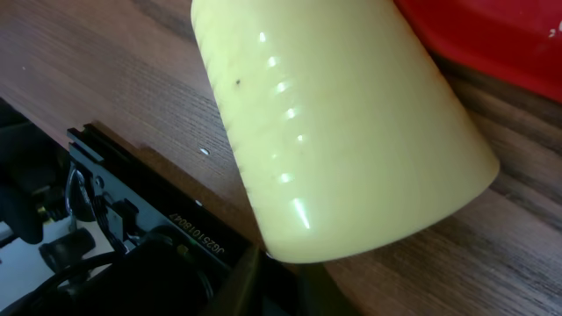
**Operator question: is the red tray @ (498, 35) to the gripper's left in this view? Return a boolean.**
false

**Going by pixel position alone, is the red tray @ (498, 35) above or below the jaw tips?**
In the 2D image, the red tray @ (498, 35) is above the jaw tips.

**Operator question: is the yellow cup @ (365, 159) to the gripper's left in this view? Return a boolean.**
false

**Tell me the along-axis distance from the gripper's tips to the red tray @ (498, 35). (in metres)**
To be level with the red tray @ (498, 35), the gripper must still advance 0.025 m.

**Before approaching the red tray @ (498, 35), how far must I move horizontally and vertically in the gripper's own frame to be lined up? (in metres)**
The sideways and vertical offset from the gripper's axis to the red tray @ (498, 35) is 0.069 m to the right and 0.068 m up.

